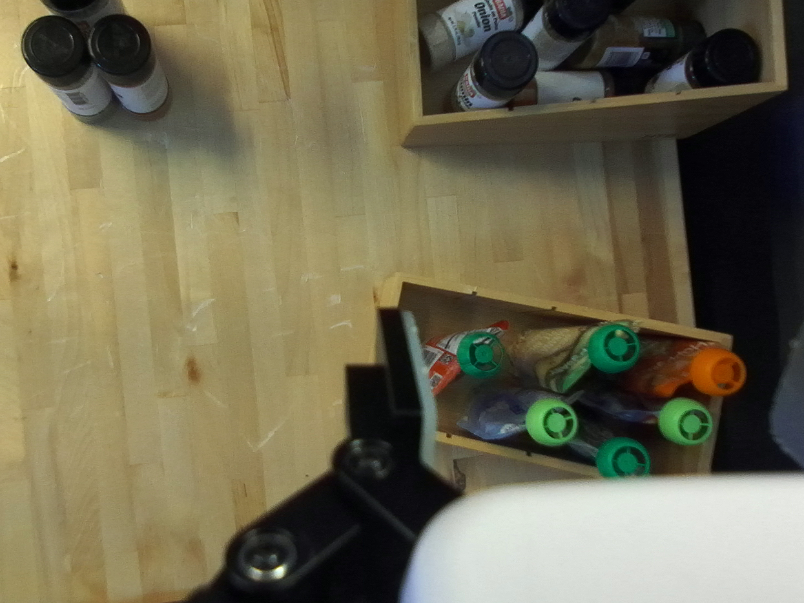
- Which is farther from the spot the photo was taken from, the bottle seen at x=54, y=44 or the wooden box seen at x=485, y=128?
- the wooden box
- Is the orange cap seen at x=717, y=368 small enough across to fit a 0.08 m opening?
- yes
- distance from camera to the orange cap seen at x=717, y=368?
- 0.450 m
